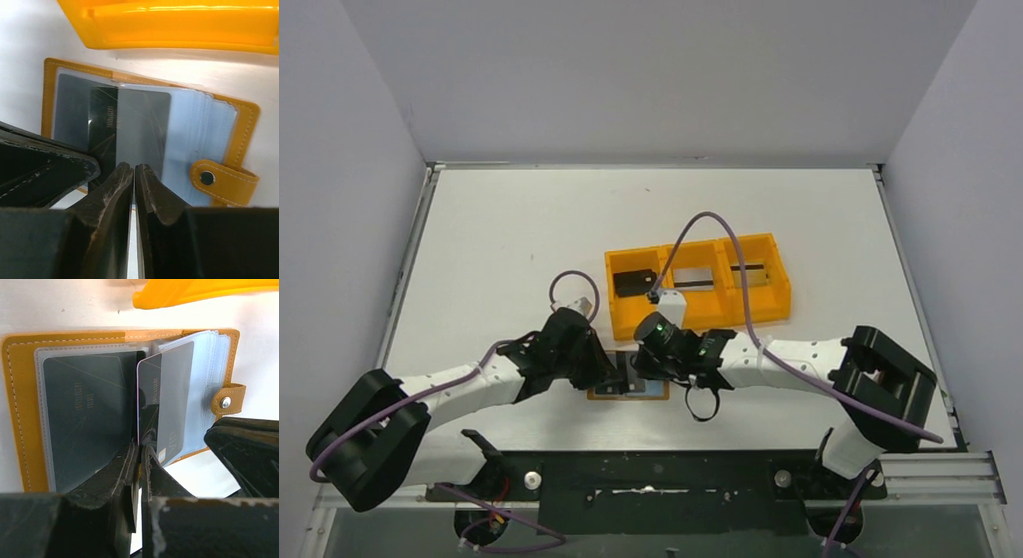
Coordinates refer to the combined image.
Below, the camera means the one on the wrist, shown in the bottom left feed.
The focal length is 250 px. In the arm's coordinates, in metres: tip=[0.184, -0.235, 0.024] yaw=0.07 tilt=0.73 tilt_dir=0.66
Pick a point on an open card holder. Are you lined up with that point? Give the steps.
Open card holder: pixel (17, 406)
Spot straight below the gripper: (129, 440)
Error right in the image ≈ -0.056 m
Error up in the image ≈ 0.038 m
Image right, in the arm's axes = (cos(yaw), sin(yaw)) = (cos(0.07), sin(0.07)) = (0.998, 0.070)
Image up, in the arm's axes = (-sin(yaw), cos(yaw)) = (-0.070, 0.998)
Move = error right · image right + error up · image up = -0.056 · (0.998, 0.070) + 0.038 · (-0.070, 0.998) = (-0.059, 0.034) m
Goal = tip + move = (0.184, -0.235) + (-0.059, 0.034) = (0.125, -0.201) m
Length of the move = √((-0.059)² + 0.034²) = 0.068 m
Lined up (within 0.02 m)? 0.068 ≥ 0.02, so no
